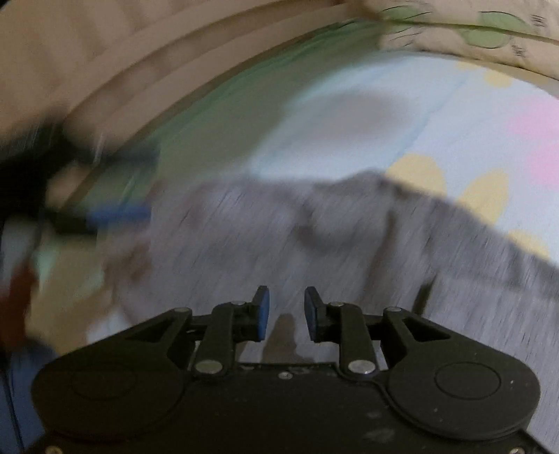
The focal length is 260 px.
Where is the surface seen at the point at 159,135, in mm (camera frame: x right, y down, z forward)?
(-344, -287, 612)

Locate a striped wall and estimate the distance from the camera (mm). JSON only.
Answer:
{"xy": [140, 63], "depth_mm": 480}

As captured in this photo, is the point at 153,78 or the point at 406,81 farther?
the point at 153,78

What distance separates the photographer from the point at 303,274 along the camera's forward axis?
0.233 m

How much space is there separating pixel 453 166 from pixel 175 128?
2.122ft

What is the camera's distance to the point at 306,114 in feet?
1.410

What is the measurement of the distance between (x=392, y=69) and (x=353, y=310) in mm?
556

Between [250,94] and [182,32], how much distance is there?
0.929ft

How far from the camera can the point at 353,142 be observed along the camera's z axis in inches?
13.50

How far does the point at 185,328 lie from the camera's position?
0.082 m

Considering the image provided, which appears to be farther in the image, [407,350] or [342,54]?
[342,54]

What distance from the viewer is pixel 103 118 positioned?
50.1 cm

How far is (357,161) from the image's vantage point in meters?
0.319

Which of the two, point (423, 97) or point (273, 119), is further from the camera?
point (273, 119)

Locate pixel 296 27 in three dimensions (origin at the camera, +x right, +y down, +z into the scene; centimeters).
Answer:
(3.8, -71.9, 65.8)

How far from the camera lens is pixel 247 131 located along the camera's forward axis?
1.523 ft

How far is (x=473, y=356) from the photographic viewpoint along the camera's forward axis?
5.3cm

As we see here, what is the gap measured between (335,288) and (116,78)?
0.702 metres
